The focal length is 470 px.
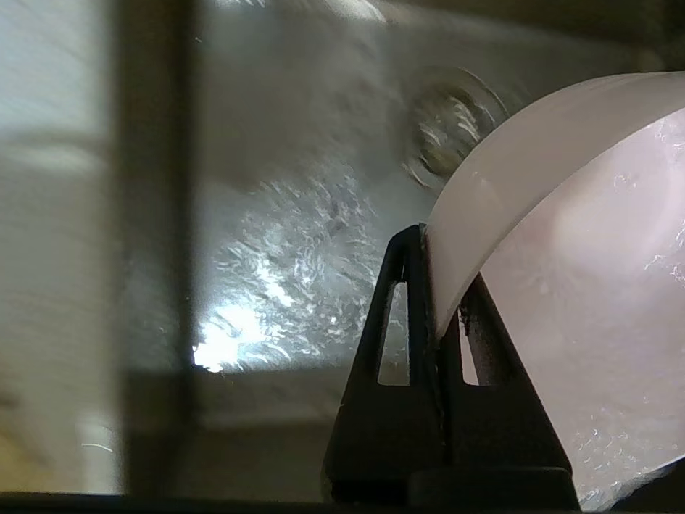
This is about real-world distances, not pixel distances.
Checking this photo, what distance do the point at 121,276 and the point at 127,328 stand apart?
1.72 inches

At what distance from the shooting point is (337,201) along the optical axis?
44.3 centimetres

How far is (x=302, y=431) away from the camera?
422 millimetres

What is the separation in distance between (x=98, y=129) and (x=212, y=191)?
0.320ft

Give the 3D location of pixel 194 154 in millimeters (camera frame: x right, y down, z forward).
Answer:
(-125, -87, 412)

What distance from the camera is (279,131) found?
1.404 feet

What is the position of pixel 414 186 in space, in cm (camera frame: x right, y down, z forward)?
(7.0, -6.9, 45.6)

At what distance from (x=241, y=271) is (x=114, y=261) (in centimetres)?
10.2

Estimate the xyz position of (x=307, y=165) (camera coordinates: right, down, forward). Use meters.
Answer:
(-0.031, -0.083, 0.435)

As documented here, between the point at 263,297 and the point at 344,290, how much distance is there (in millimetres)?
75

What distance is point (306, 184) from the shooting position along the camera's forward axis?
436 mm

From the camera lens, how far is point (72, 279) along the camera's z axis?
392 millimetres

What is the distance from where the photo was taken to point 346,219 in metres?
0.445

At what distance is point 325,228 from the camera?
44.2cm

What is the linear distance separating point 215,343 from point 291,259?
0.100 metres

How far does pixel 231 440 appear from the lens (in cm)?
40.8

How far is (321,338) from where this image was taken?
0.445 m

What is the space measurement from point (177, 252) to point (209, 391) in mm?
127
